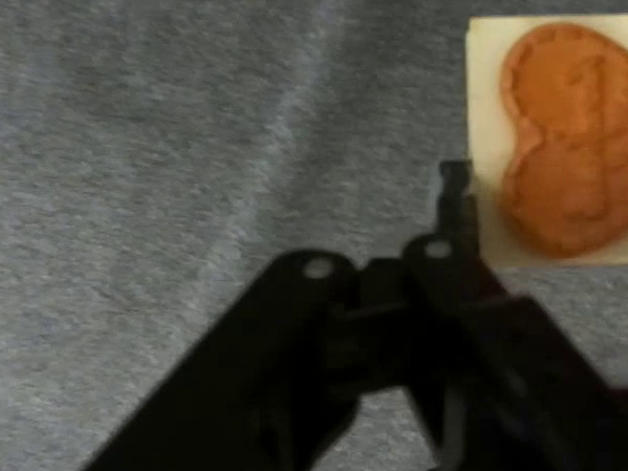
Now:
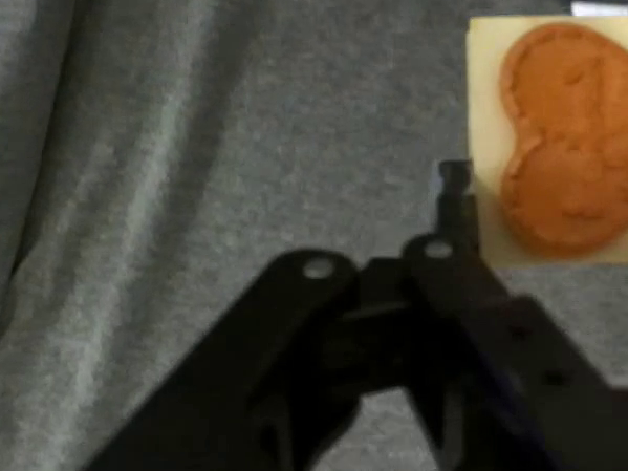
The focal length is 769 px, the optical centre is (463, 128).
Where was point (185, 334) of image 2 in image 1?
out of view
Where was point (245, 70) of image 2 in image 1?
out of view
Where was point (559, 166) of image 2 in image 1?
moved
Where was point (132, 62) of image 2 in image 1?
out of view
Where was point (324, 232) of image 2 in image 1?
out of view
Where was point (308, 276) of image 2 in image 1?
on the gripper
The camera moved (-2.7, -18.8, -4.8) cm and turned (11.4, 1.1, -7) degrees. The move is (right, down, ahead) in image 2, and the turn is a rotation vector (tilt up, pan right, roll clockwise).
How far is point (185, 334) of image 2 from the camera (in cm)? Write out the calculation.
Match in image 1: out of view, so can't triangulate
Depth by eye ≈ 31.4 cm
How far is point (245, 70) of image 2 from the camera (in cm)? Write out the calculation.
Match in image 1: out of view, so can't triangulate
Depth by eye ≈ 30.5 cm
